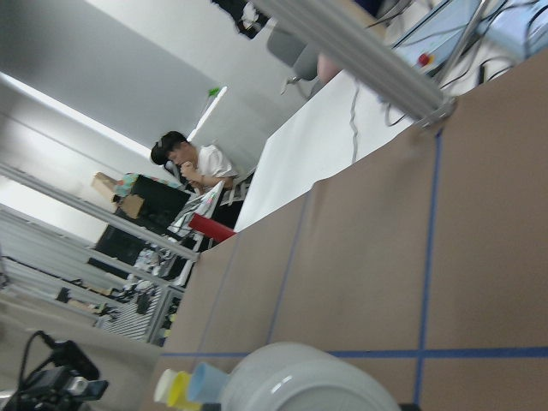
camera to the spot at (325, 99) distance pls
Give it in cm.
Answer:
About 151.7 cm.
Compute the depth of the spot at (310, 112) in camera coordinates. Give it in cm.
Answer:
About 160.7 cm.
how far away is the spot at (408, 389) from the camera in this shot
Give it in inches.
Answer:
About 18.5 in.
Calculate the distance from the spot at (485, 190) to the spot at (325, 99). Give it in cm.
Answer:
About 108.0 cm.
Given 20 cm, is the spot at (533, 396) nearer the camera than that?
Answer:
No.
